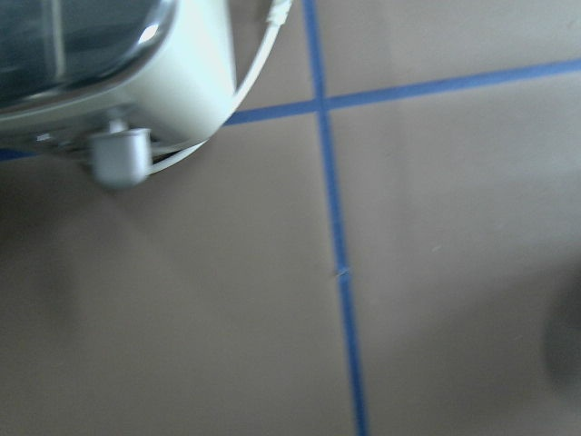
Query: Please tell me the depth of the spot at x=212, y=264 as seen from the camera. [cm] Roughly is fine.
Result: Looks like 34 cm.
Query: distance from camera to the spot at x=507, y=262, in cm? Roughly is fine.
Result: 34 cm.
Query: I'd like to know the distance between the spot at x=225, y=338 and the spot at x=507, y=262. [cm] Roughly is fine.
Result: My estimate is 24 cm.
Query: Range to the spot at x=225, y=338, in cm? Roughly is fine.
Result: 34 cm or so.
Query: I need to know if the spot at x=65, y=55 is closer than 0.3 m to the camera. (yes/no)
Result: Yes.
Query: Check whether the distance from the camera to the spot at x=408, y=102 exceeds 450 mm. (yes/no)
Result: No.
